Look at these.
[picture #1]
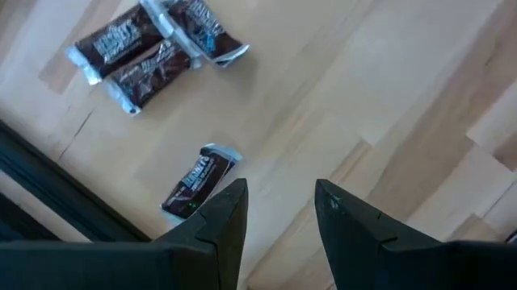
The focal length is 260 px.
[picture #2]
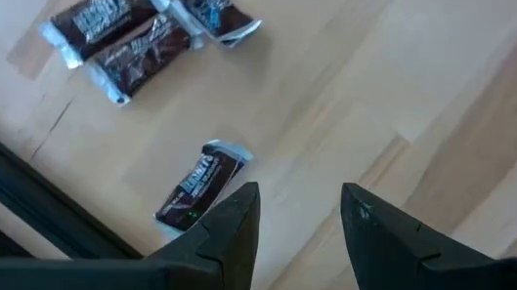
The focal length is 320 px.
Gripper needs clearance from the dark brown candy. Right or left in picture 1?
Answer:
right
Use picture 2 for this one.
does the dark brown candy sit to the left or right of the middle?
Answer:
left
